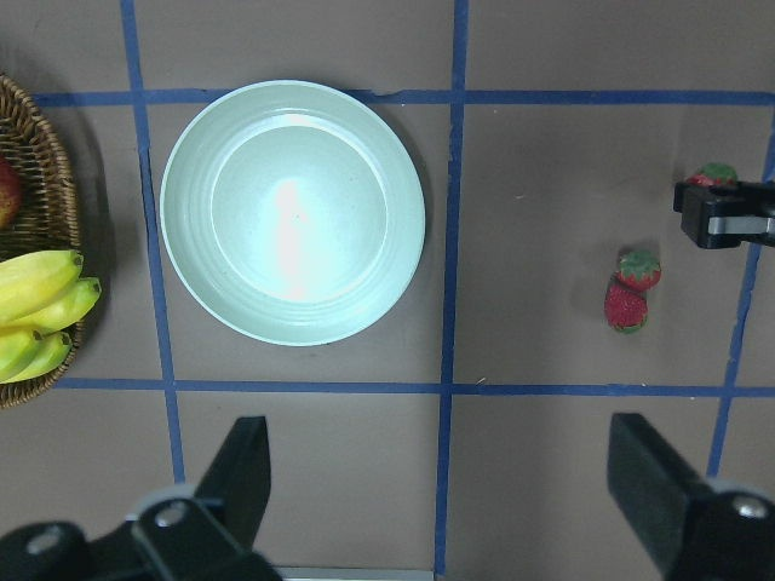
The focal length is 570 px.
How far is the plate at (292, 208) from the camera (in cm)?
42.5
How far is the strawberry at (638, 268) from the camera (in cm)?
44.2
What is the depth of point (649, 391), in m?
0.483
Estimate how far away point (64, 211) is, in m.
0.416
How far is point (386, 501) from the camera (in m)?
0.521
